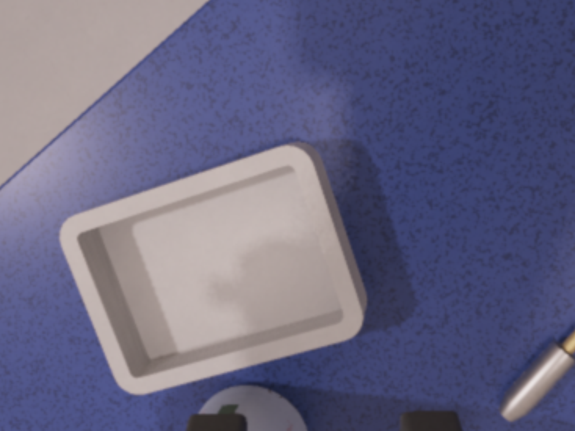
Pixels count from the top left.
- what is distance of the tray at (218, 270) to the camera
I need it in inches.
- approx. 11.3 inches
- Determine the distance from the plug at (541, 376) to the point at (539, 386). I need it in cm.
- approx. 0.4 centimetres
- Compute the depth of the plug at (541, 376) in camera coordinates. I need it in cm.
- approx. 25.8 centimetres
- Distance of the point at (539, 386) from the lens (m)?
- approx. 0.258 metres
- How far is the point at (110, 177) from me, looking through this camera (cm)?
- approx. 29.1 centimetres
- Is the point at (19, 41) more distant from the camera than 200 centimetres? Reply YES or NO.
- NO
